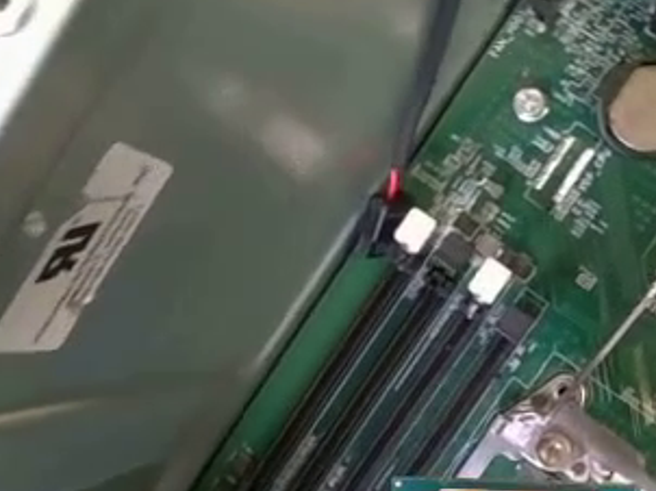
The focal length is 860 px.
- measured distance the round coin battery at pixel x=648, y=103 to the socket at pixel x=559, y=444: 8.2 centimeters
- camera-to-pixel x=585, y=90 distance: 20.5 centimeters
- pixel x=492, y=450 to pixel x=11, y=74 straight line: 15.9 centimeters
